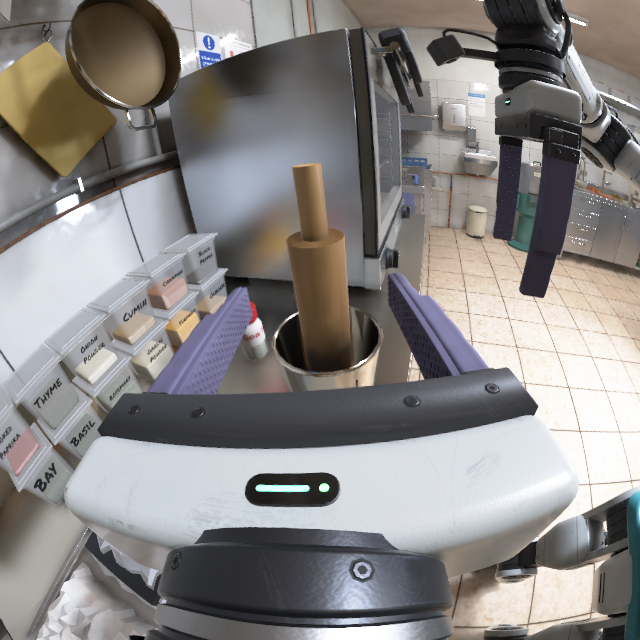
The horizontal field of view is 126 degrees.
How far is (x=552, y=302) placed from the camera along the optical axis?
1.99m

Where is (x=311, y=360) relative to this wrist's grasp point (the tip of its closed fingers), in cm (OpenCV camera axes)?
(-0.7, 5.9, 8.3)

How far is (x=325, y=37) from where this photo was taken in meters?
0.35

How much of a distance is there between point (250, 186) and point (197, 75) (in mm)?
314

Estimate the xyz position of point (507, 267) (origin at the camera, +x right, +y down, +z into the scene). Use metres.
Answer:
(1.930, -0.541, 2.530)

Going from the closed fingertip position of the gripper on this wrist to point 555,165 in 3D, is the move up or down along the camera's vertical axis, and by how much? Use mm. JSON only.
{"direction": "up", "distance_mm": 90}

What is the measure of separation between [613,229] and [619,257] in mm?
402

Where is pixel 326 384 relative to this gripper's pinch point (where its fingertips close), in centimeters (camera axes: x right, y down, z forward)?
(0.7, 7.6, 5.2)

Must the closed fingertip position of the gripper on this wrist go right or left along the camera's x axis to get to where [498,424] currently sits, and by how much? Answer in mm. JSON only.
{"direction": "right", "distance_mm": 45}

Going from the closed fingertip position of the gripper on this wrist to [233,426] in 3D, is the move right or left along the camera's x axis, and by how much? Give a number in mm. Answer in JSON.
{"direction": "left", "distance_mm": 21}

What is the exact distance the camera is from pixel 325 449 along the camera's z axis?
0.06 meters

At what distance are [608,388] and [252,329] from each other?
216.8 centimetres

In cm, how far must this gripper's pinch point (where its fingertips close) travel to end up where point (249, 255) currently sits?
55.4

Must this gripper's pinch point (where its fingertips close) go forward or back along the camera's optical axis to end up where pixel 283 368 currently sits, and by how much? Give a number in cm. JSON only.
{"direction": "forward", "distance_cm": 7.2}

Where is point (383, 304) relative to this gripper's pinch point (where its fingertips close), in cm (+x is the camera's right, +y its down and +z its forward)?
(14.1, -1.6, 41.9)

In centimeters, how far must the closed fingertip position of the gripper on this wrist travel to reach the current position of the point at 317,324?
5.3

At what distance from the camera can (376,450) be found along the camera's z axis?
0.06 metres

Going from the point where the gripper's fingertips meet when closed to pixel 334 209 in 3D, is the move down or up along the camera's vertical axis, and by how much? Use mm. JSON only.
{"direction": "up", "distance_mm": 209}

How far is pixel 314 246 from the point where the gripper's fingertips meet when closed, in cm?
3.8

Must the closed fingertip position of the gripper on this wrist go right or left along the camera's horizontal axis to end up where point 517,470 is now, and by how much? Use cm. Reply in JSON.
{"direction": "right", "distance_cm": 4.2}
